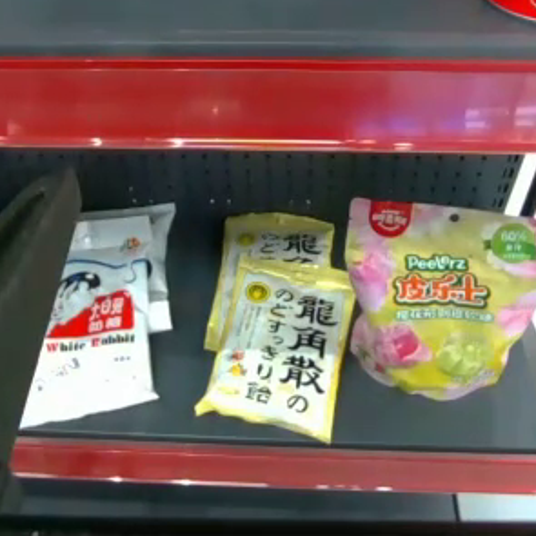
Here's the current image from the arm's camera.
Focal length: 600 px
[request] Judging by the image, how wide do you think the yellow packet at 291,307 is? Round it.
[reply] ~12 centimetres
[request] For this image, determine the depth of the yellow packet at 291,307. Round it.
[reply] ~65 centimetres
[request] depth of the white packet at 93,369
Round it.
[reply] ~60 centimetres
